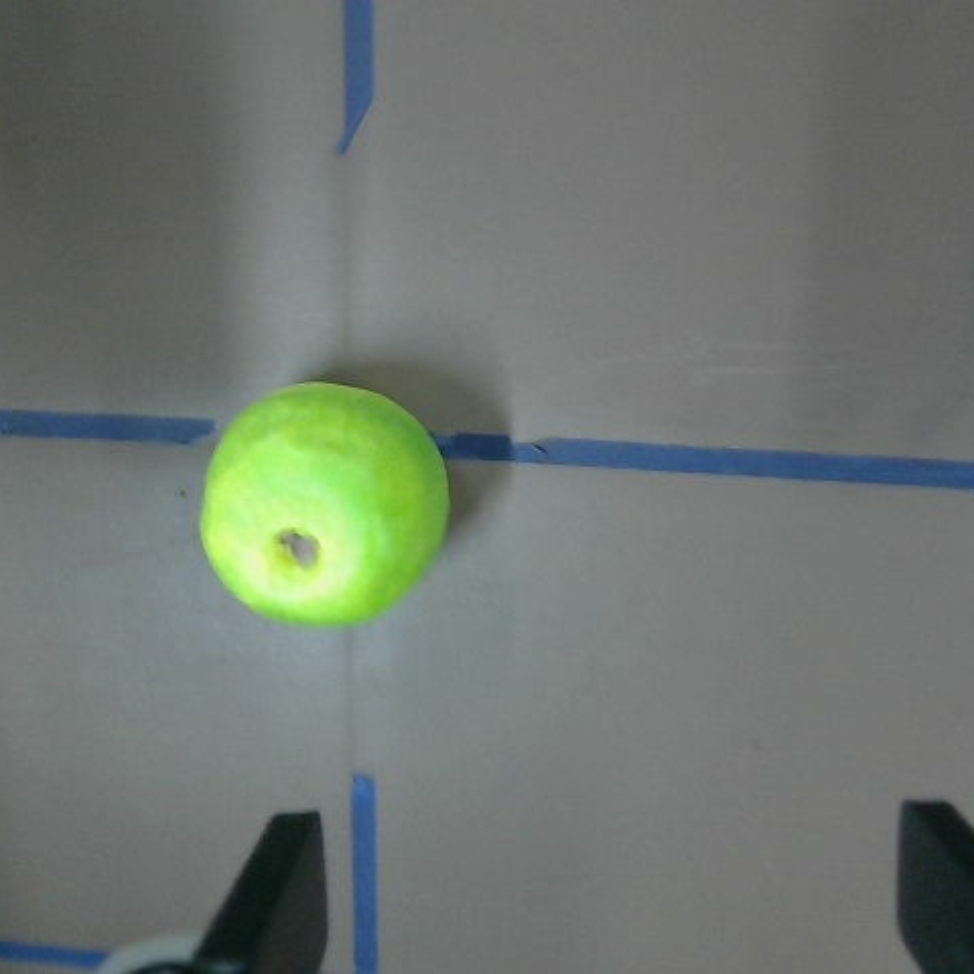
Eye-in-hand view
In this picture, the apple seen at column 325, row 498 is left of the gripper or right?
left
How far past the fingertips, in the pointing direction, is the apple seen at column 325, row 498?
5.1 inches
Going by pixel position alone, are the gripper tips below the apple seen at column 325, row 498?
yes
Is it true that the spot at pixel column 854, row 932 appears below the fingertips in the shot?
yes
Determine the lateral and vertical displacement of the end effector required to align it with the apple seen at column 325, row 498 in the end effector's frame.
3.0 inches left, 1.6 inches up
